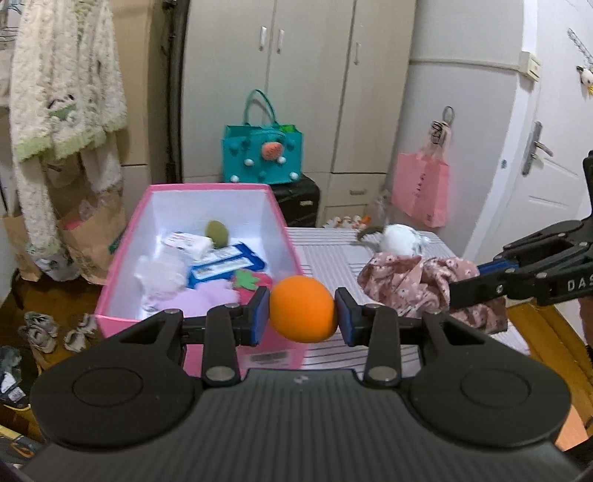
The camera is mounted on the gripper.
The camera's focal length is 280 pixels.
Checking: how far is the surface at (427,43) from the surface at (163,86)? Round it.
129 centimetres.
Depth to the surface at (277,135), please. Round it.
94 centimetres.
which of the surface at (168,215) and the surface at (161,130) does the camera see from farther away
The surface at (161,130).
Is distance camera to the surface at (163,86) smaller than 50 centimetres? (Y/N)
N.
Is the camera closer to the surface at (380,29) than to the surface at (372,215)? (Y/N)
Y.
